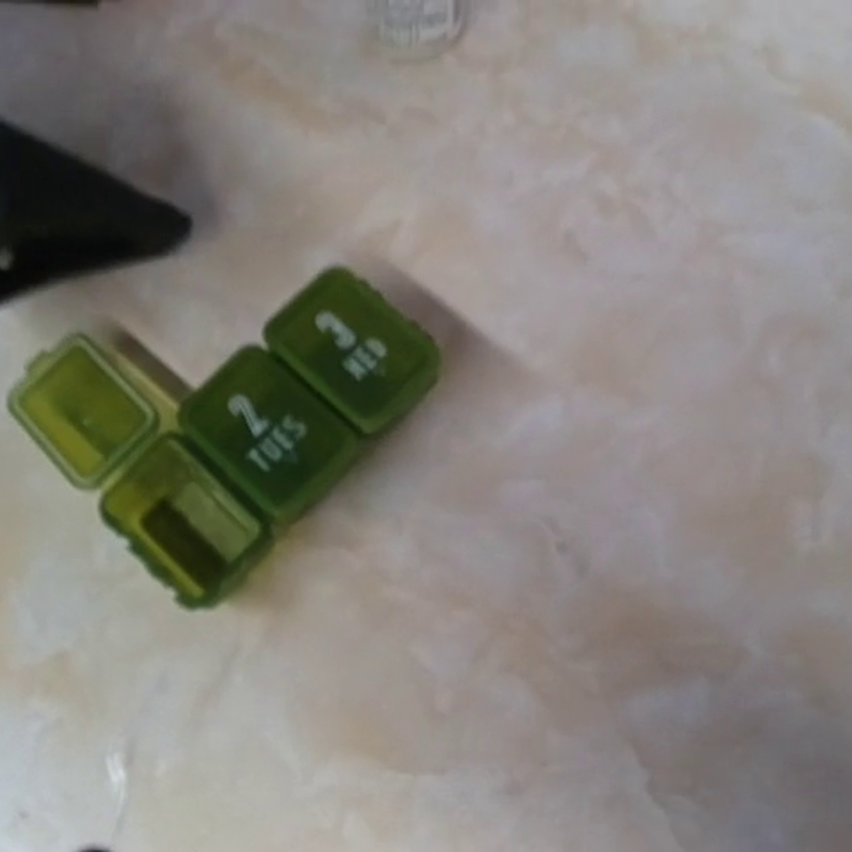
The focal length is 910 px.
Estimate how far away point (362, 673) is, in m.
0.220
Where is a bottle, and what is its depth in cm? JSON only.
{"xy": [410, 27], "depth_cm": 27.3}
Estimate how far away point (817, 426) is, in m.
0.249
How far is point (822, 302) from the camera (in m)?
0.263
